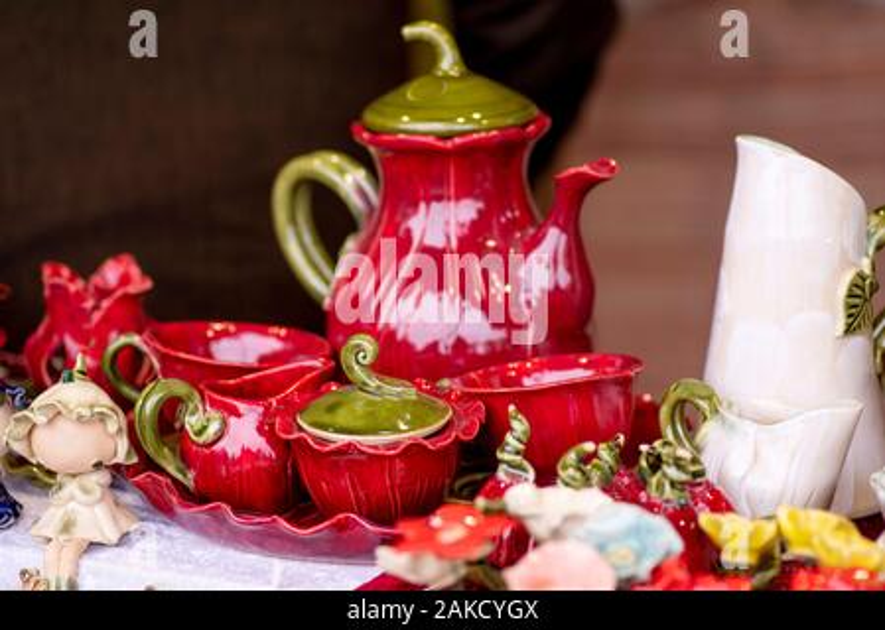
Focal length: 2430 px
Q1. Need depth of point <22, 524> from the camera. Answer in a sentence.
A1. It's about 1.37 metres away.

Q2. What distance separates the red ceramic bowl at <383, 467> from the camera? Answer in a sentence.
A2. I'd say 1.28 metres.

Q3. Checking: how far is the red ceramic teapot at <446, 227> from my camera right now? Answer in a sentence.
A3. That's 1.43 metres.

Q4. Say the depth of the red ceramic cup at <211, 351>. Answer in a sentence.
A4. I'd estimate 1.48 metres.

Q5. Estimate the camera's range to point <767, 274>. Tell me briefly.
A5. Close to 1.33 metres.

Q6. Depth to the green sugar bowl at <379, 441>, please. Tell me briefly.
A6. Approximately 1.28 metres.

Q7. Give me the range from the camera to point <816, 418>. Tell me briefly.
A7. Somewhere near 1.26 metres.

